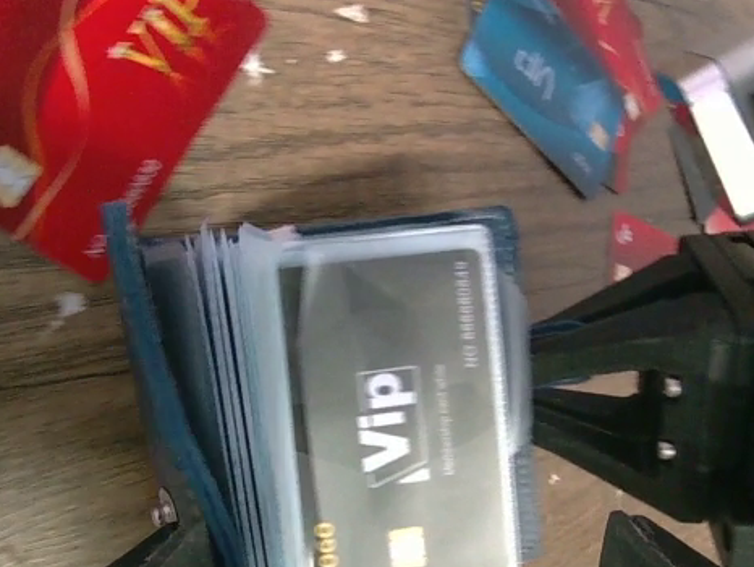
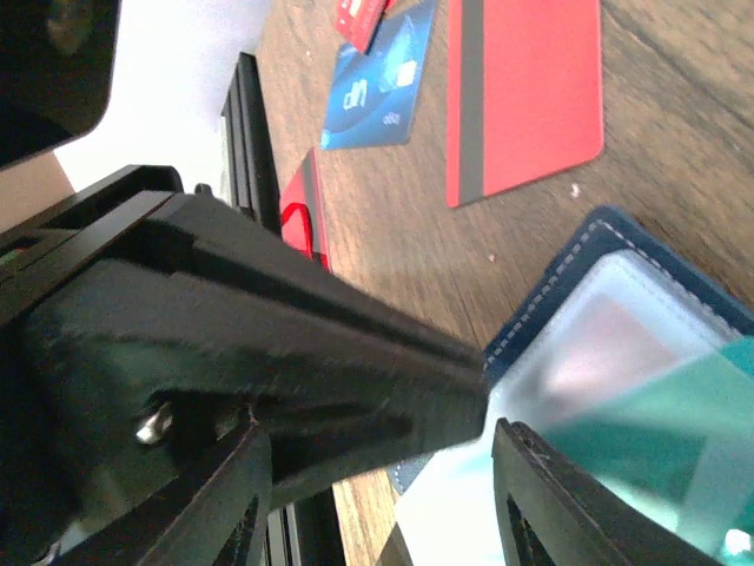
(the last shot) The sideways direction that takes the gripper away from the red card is left.
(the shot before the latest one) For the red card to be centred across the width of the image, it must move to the right.
